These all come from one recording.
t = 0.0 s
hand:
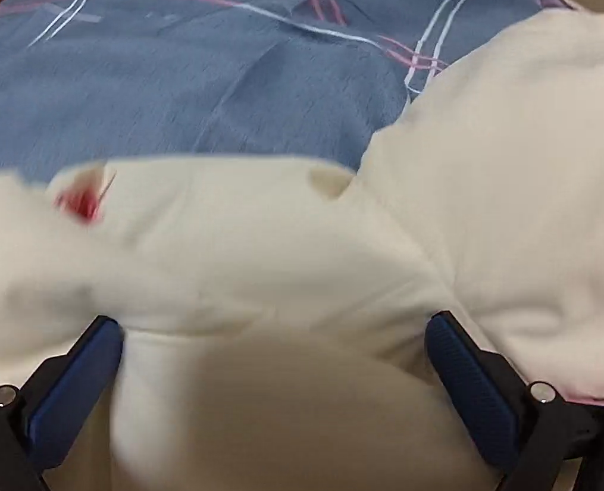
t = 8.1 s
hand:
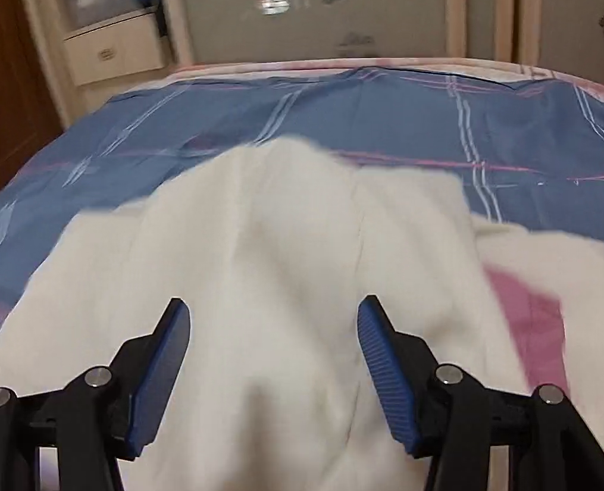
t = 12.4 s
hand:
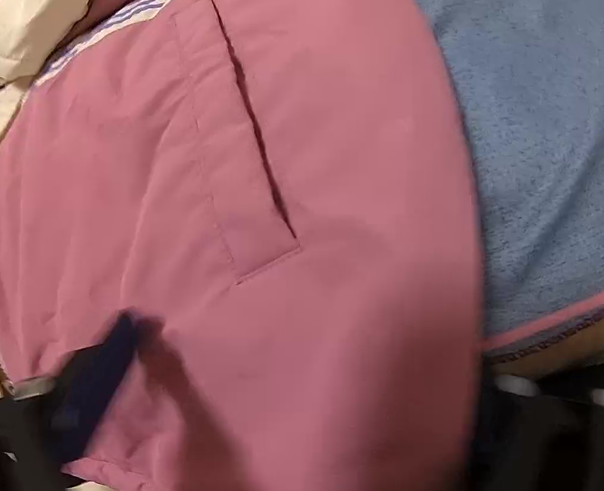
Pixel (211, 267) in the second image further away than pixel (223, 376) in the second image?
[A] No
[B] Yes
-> B
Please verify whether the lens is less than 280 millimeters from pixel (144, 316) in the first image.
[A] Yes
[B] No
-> A
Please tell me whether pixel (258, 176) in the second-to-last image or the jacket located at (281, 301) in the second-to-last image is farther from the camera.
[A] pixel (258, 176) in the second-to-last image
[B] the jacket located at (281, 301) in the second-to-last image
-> A
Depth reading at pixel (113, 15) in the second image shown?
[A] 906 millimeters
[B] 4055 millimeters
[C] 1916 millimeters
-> A
